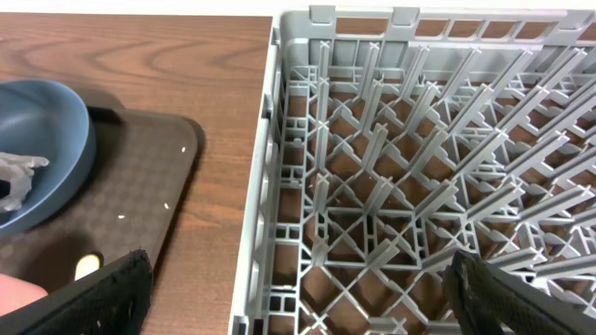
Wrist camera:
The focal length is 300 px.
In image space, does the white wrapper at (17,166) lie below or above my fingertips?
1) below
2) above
2) above

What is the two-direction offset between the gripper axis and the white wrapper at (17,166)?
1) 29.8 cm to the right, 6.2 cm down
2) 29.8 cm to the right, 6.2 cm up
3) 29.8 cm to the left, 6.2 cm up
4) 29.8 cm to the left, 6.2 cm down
4) 29.8 cm to the left, 6.2 cm down

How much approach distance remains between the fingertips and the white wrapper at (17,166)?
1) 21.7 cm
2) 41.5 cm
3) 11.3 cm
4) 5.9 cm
1) 21.7 cm

